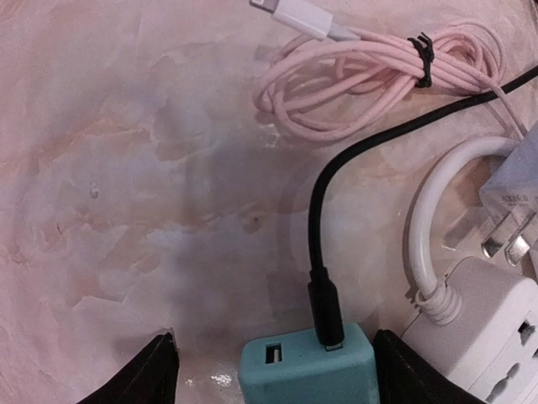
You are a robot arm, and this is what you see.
(1) If a robot misplaced the white power strip near x=496, y=337 onto the teal adapter near x=307, y=369's location, which direction in the image fixes it, left or right?
Solution: Right
(2) After swapping the positions of the teal adapter near x=307, y=369 and the white power strip near x=496, y=337 in an editor, which side of the teal adapter near x=307, y=369 is the white power strip near x=496, y=337 on, left or right?
Solution: Left
